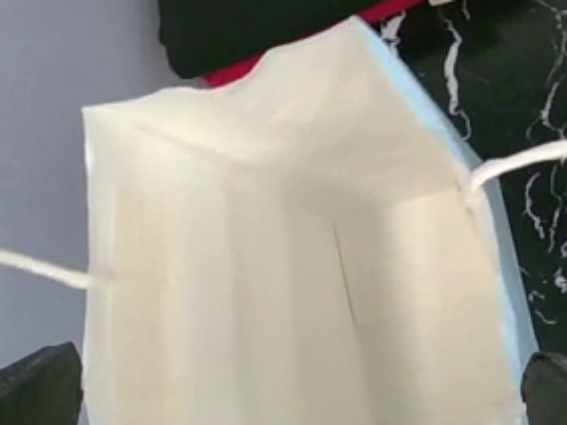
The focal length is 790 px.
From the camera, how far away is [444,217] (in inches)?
19.75

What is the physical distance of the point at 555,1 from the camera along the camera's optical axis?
19.61 inches

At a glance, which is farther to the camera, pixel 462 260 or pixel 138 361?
pixel 462 260

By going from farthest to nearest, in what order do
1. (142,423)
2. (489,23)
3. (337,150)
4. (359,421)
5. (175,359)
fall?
(489,23) > (359,421) > (337,150) > (175,359) > (142,423)

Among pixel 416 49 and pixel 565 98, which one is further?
pixel 416 49

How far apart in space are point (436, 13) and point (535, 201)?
144mm

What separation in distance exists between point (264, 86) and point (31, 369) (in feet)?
0.569

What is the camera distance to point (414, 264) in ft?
1.654

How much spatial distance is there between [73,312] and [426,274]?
220mm

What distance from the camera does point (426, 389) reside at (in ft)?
1.597

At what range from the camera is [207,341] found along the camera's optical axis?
344 millimetres

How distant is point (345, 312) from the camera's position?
1.650 feet

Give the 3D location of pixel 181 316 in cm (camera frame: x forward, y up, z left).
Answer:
(33.0, -4.4, 4.2)

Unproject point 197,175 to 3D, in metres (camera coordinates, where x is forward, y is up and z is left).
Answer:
(0.355, 0.016, 0.038)

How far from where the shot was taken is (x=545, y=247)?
47.4 cm

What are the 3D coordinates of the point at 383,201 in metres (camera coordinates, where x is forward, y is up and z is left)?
(0.512, 0.007, -0.065)

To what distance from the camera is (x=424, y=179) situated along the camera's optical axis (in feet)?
1.587

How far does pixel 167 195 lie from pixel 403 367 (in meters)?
0.230

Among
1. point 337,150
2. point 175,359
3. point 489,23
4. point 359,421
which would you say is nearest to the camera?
point 175,359

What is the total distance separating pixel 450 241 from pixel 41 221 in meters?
0.249

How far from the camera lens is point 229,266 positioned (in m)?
0.374

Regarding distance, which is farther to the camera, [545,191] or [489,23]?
[489,23]

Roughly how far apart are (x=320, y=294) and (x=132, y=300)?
0.192m
